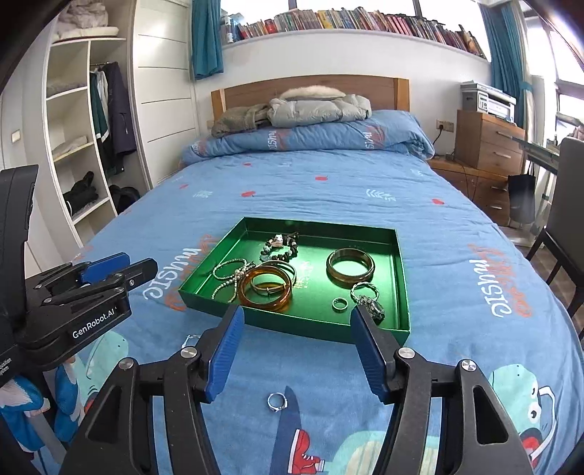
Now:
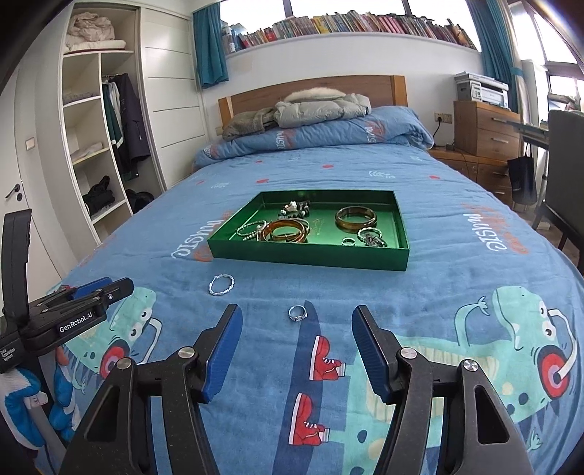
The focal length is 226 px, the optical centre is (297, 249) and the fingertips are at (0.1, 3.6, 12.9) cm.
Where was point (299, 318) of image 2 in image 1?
[278, 409]
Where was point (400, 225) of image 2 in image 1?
[401, 279]
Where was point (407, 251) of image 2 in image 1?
[407, 324]
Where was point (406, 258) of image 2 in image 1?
[405, 336]
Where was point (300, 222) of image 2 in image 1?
[285, 269]
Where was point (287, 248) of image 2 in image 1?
[268, 316]
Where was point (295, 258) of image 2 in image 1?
[278, 325]
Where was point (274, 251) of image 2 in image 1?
[253, 316]
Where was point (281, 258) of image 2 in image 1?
[262, 323]
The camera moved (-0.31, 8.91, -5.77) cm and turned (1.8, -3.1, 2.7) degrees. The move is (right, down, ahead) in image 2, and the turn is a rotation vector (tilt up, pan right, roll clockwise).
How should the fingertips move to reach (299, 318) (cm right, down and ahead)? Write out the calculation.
In image 1: (278, 409)
Lens distortion: too large to triangulate
Depth by eye ≈ 23.5 cm
Right of the camera ≈ 0.2 cm
Down from the camera ≈ 7.5 cm
Offset = (right, down, depth) - fingertips = (0.2, 7.5, 23.5) - (0.1, 3.6, 12.9) = (0.1, 3.9, 10.6) cm
Between the fingers? no
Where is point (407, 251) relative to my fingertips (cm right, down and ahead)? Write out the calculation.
In image 1: (407, 324)
Lens distortion: too large to triangulate
Depth by eye ≈ 25.7 cm
Right of the camera ≈ 13.7 cm
Down from the camera ≈ 0.2 cm
Offset = (right, down, depth) - fingertips = (13.7, 0.2, 25.7) - (0.1, 3.6, 12.9) = (13.6, -3.4, 12.8) cm
Between the fingers? no
